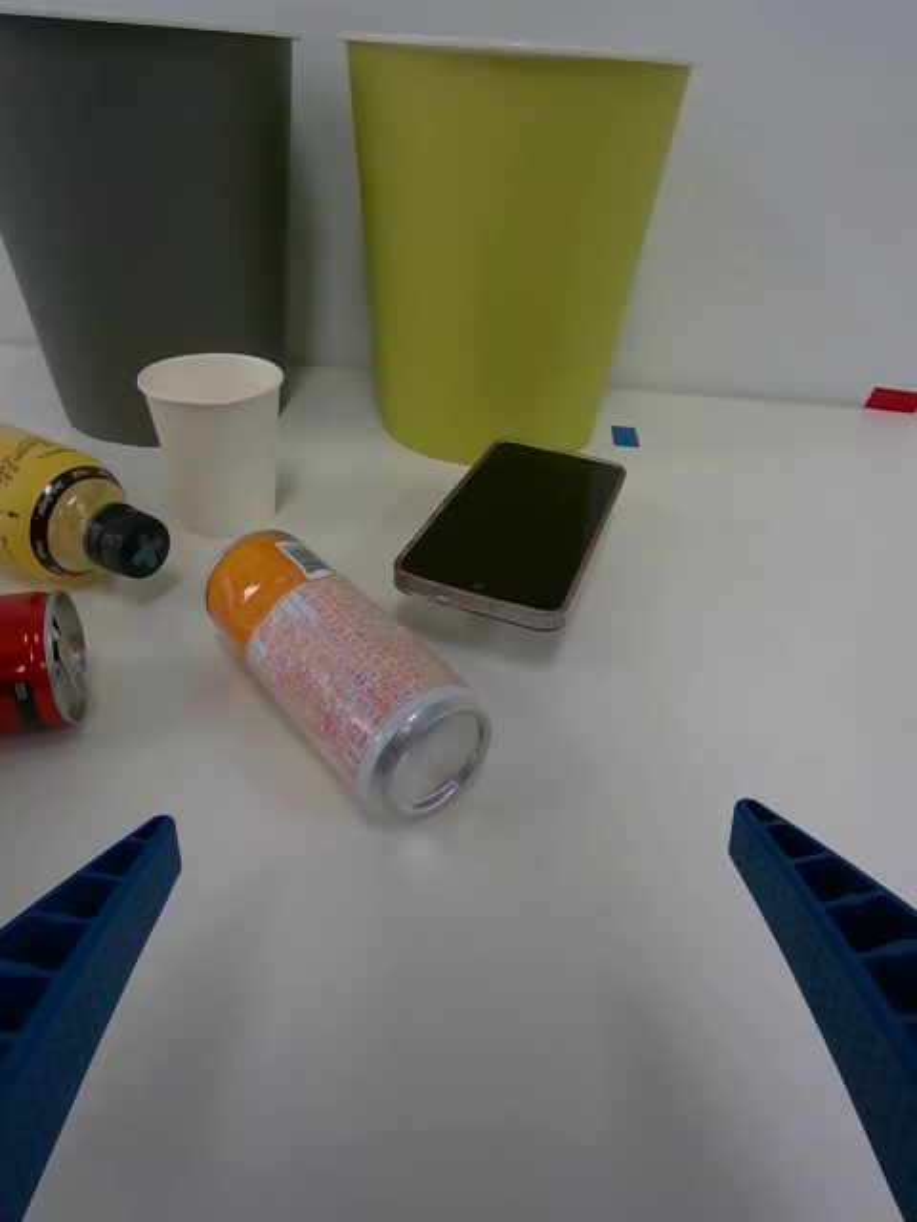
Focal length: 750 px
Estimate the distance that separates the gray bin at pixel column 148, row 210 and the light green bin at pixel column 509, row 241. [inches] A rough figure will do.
8 inches
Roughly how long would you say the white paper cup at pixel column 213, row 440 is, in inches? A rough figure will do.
4 inches
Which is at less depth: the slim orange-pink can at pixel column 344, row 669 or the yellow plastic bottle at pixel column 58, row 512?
the slim orange-pink can
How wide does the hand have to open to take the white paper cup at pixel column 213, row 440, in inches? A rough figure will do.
2 inches
